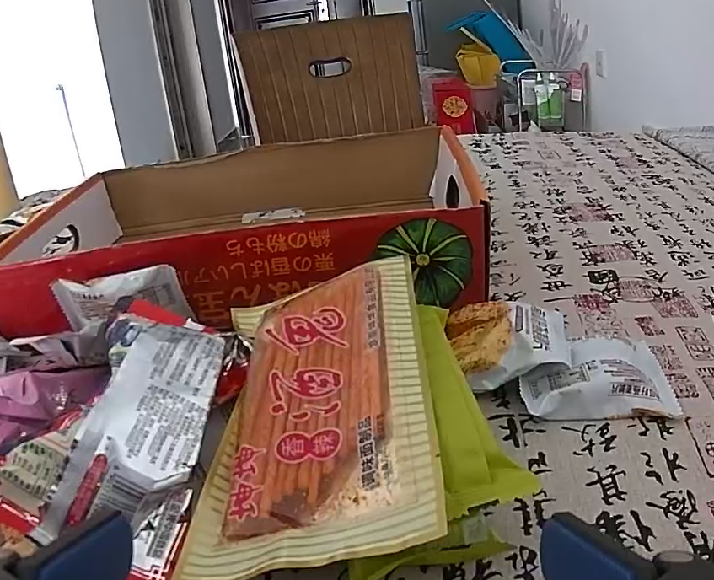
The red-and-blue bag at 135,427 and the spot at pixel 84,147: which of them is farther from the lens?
the spot at pixel 84,147
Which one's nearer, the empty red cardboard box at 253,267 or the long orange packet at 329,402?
the long orange packet
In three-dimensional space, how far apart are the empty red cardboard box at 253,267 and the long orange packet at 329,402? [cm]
13.8 centimeters
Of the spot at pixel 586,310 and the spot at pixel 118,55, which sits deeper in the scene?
the spot at pixel 118,55
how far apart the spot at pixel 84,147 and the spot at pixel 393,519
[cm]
305.1 centimeters
